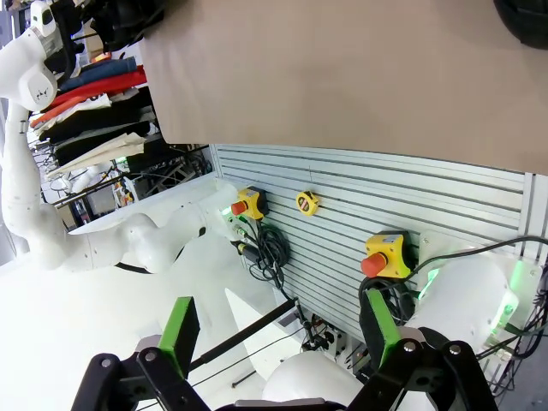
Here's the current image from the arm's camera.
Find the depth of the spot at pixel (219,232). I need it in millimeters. 1037
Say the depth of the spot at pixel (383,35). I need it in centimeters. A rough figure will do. 31
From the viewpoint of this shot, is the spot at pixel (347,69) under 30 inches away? yes
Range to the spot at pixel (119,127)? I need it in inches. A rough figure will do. 66
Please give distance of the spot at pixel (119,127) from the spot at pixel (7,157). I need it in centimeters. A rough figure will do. 130
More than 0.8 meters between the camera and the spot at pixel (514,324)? no
